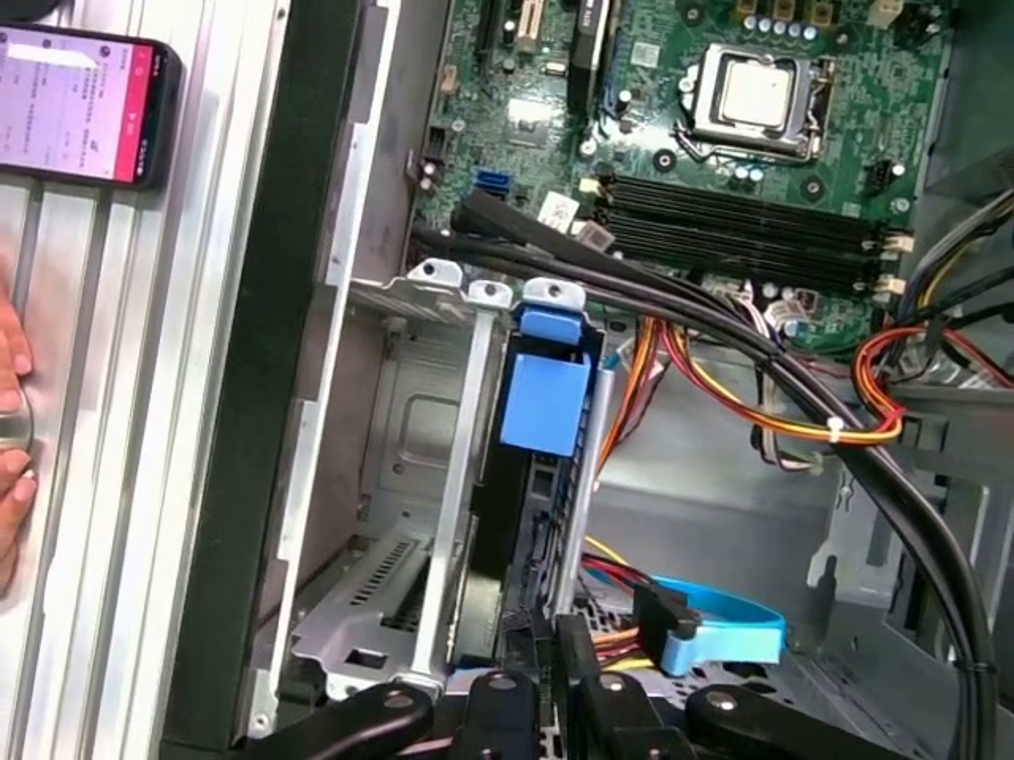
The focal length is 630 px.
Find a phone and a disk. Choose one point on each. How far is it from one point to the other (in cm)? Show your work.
Phone: at (80, 111), depth: about 32.8 cm
Disk: at (542, 404), depth: about 17.6 cm
Gap across the image: about 28.0 cm
Depth gap = 32.8 - 17.6 = 15.2 cm
Total distance = sqrt(gap across the image^2 + depth gap^2) = sqrt(28.0^2 + 15.2^2) = 31.9 cm
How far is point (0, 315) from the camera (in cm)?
33.2
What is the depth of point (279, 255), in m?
0.162
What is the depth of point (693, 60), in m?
0.311
